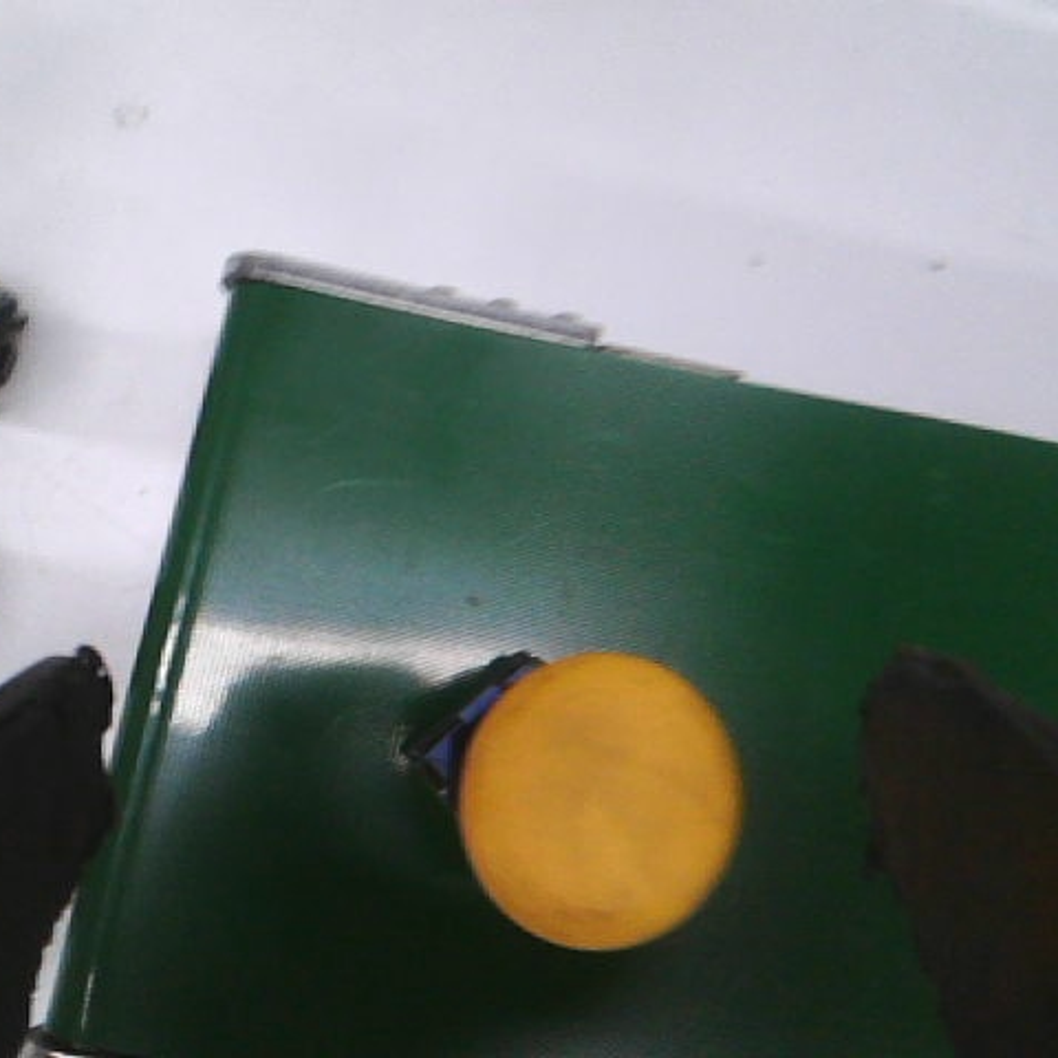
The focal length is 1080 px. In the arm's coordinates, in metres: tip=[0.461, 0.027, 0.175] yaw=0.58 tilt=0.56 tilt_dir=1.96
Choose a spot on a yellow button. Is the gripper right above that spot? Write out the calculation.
Yellow button: at (600, 799)
Where the gripper would land: (455, 768)
Offset right in the image ≈ 0.019 m
Offset up in the image ≈ -0.003 m
Image right, in the arm's axes = (cos(yaw), sin(yaw)) = (cos(0.58), sin(0.58)) = (0.836, 0.548)
Image up, in the arm's axes = (-sin(yaw), cos(yaw)) = (-0.548, 0.836)
Move = offset right × image right + offset up × image up = 0.019 × (0.836, 0.548) + (-0.003) × (-0.548, 0.836) = (0.018, 0.008) m
Target = tip + move = (0.461, 0.027) + (0.018, 0.008) = (0.479, 0.035) m
Length of the move = √(0.018² + 0.008²) = 0.01970 m
Lined up (within 0.02 m)? 0.01970 < 0.02, so yes
